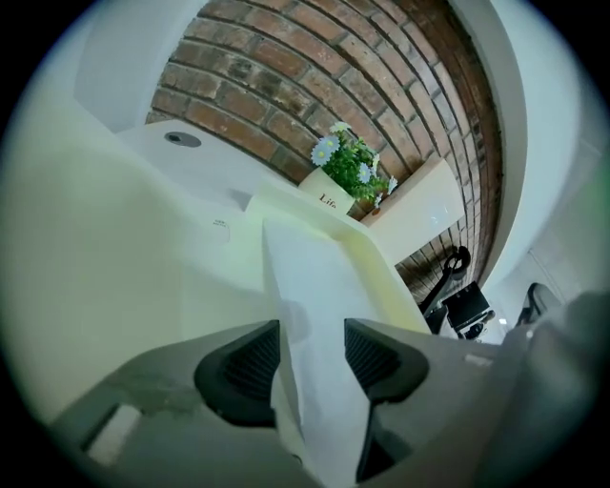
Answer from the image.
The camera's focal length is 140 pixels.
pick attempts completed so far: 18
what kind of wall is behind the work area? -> exposed brick wall
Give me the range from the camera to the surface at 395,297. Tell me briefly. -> 176 millimetres or so.
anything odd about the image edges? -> Yes, the corners are black and the view is strongly curved, like a fisheye lens.
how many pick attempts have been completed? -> 18 pick attempts have been completed so far.
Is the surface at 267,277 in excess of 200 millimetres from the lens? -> Nope.
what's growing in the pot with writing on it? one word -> flowers
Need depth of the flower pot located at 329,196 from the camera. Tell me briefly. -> The flower pot located at 329,196 sits about 271 millimetres away.
